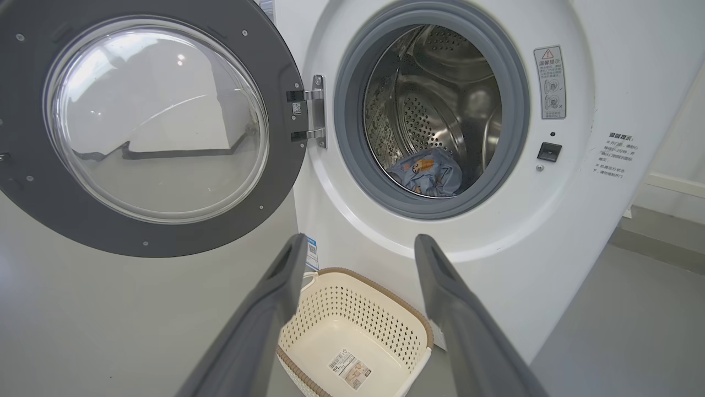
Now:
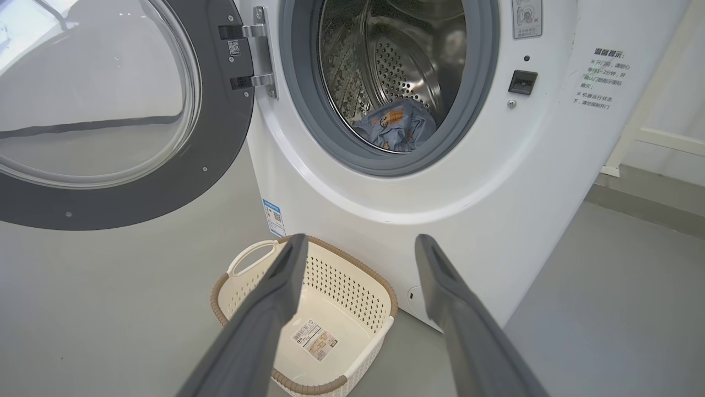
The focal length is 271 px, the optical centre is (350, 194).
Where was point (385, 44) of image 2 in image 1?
[413, 98]
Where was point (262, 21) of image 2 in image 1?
[320, 86]
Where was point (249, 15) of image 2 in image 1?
[309, 82]
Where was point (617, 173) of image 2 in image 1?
[629, 214]
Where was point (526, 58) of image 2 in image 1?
[552, 134]
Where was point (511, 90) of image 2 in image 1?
[539, 157]
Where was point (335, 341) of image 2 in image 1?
[368, 370]
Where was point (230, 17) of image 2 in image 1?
[296, 85]
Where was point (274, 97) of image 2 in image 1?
[323, 147]
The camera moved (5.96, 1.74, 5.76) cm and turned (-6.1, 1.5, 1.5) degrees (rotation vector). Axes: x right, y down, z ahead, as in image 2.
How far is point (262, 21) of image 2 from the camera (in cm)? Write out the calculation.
In image 1: (320, 86)
Lens distortion: small
With the camera's turn undone = (320, 86) rotated by (6.1, -1.5, -1.5) degrees = (308, 51)
Shift in x = 308 - 262 = 46 px
Pixels from centre = 308 - 350 = -42 px
Depth = (focal length * move right - pixels from centre * move ahead) / shift = (271 * 5.96 - (-42) * 5.76) / 46 = (1615.16 - (-241.92)) / 46 = 1857.08 / 46 = 40.4 cm
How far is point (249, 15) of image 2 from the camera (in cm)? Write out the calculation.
In image 1: (309, 82)
Lens distortion: small
With the camera's turn undone = (309, 82) rotated by (6.1, -1.5, -1.5) degrees = (296, 47)
Shift in x = 296 - 249 = 47 px
Pixels from centre = 296 - 350 = -54 px
Depth = (focal length * move right - pixels from centre * move ahead) / shift = (271 * 5.96 - (-54) * 5.76) / 47 = (1615.16 - (-311.04)) / 47 = 1926.2 / 47 = 41.0 cm
